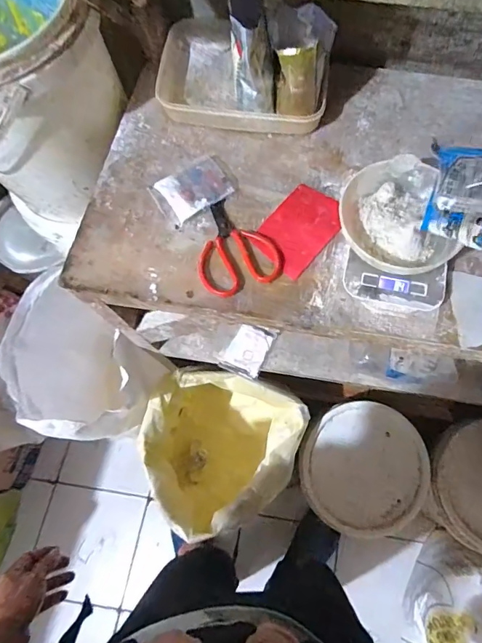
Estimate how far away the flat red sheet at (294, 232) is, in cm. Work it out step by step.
Edge pixels: (338, 202), (283, 264)
Actual span ≈ 12.5 cm
Span in pixels = √((338 - 283)² + (264 - 202)²) = 83 px
Focal length ≈ 420 px
Distance = focal length × actual span / span in pixels = 420 × 12.5 / 83 = 63.3 cm
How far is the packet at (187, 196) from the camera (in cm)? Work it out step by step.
Edge pixels: (160, 209), (224, 168)
Actual span ≈ 11.8 cm
Span in pixels = √((224 - 160)² + (209 - 168)²) = 76 px
Distance = focal length × actual span / span in pixels = 420 × 11.8 / 76 = 65.2 cm
